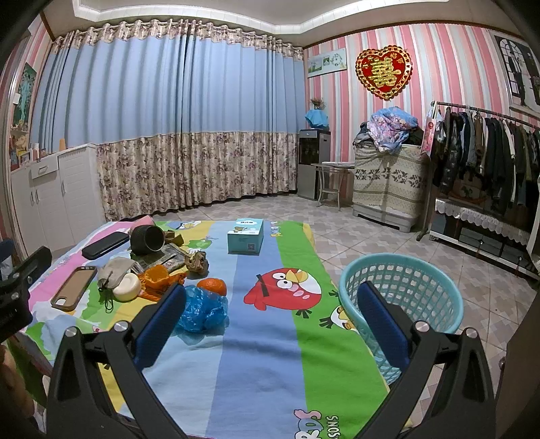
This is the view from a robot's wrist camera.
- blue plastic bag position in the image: column 203, row 309
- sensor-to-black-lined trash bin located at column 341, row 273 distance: Black-lined trash bin not visible.
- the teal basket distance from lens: 0.39 metres.
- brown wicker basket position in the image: Can't see any brown wicker basket.
